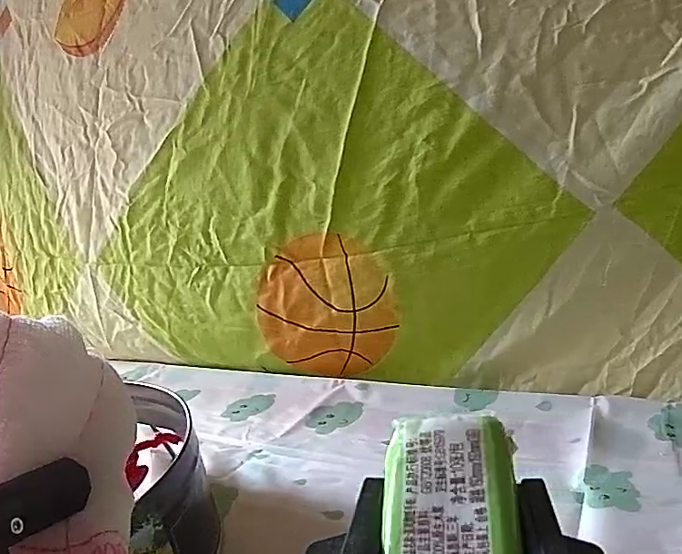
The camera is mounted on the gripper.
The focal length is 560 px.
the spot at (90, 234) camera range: 63.7 centimetres
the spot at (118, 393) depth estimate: 19.3 centimetres
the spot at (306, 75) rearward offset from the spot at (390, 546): 39.6 centimetres
